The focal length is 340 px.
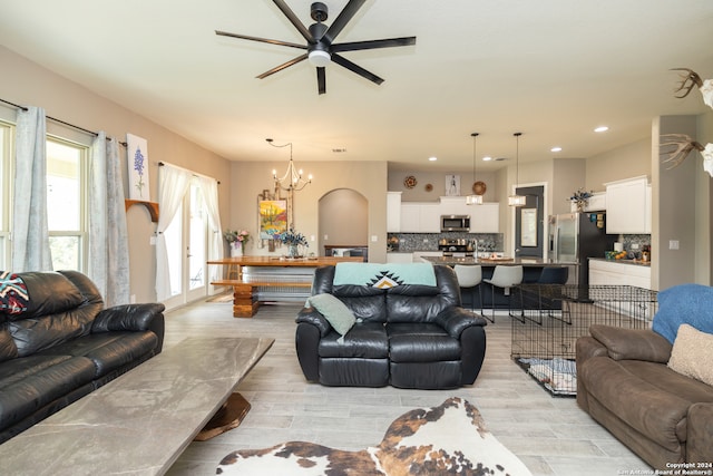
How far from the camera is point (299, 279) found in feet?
17.9

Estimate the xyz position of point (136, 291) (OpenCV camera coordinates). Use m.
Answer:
(-3.05, 0.74, 4.68)

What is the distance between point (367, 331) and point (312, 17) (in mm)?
2450

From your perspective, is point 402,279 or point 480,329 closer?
point 480,329

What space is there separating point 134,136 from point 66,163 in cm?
98

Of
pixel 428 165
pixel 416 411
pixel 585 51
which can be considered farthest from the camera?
pixel 428 165

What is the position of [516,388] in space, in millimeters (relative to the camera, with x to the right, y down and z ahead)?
(1343, 1264, 2840)

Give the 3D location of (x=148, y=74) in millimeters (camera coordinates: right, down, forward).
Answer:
(-2145, -1691, 3490)

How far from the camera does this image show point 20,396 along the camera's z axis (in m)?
1.79

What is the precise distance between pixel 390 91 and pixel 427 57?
801mm

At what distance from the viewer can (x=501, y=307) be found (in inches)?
215

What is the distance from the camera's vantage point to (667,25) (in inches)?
102

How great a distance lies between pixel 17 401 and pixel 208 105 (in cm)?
361

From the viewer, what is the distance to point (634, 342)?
228 cm

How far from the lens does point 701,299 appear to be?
7.23 feet

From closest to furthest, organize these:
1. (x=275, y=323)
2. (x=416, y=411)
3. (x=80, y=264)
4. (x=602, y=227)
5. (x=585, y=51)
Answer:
(x=416, y=411) → (x=585, y=51) → (x=80, y=264) → (x=275, y=323) → (x=602, y=227)

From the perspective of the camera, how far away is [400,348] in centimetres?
275

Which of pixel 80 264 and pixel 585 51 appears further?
pixel 80 264

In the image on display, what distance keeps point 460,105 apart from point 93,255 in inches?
184

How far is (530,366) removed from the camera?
127 inches

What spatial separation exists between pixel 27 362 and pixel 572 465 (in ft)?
11.2

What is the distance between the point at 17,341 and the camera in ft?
7.86
